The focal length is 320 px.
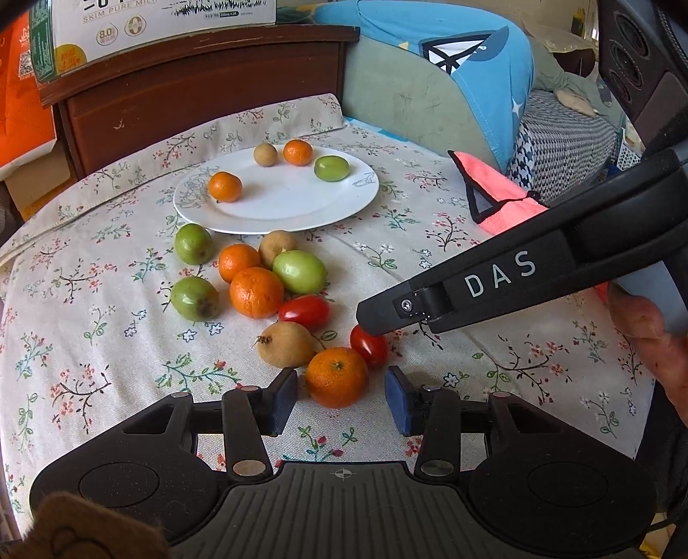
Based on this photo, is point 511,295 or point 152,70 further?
point 152,70

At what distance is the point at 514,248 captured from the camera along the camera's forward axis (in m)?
0.07

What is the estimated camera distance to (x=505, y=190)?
12.44 inches

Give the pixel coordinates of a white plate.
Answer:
(274, 215)

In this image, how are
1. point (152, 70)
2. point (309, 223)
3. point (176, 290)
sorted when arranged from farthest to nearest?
point (152, 70) > point (309, 223) > point (176, 290)

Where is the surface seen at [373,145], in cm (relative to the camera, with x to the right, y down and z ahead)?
(4.1, -21.8, 42.4)

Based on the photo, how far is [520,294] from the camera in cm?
7.2

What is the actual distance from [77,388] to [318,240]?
210mm

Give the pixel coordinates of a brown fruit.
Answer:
[286,344]

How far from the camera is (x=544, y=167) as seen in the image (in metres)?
0.53

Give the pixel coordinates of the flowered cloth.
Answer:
(430,257)

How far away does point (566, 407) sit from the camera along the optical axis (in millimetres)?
160

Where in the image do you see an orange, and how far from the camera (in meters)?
(337,379), 0.146 meters

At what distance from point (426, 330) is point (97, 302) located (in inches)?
9.57

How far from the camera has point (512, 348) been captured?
0.19 m

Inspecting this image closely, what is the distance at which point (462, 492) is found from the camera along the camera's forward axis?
0.05 meters

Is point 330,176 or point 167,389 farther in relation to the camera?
point 330,176

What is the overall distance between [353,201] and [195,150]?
0.24 metres

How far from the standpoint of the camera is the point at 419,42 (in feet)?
1.12

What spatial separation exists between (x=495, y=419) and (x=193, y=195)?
0.993 ft

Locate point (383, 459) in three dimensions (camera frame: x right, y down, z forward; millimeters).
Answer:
(19, 80, 143)
